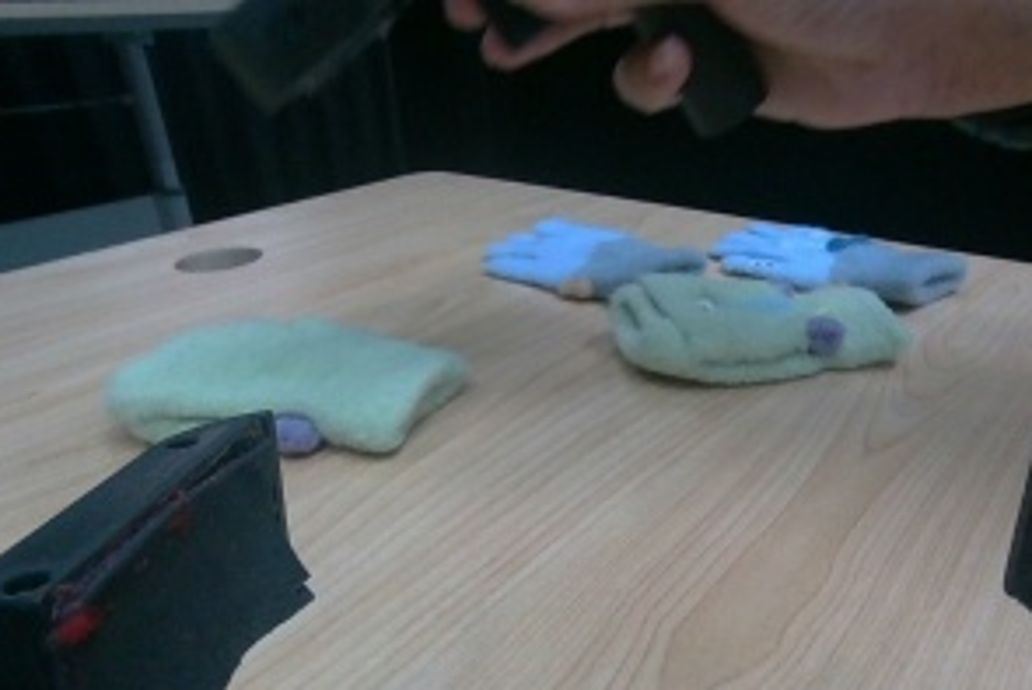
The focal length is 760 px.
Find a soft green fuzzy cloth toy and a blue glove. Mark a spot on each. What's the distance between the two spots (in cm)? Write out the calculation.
Soft green fuzzy cloth toy: at (708, 330), depth ≈ 28.7 cm
Blue glove: at (568, 257), depth ≈ 41.1 cm
Offset across the image ≈ 7.7 cm
Depth offset = 41.1 − 28.7 = 12.4 cm
Straight-line distance = √(offset across the image² + depth offset²) = √(7.7² + 12.4²) = 14.6 cm
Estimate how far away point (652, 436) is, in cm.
26.5
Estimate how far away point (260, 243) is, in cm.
48.3
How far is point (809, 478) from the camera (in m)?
0.241
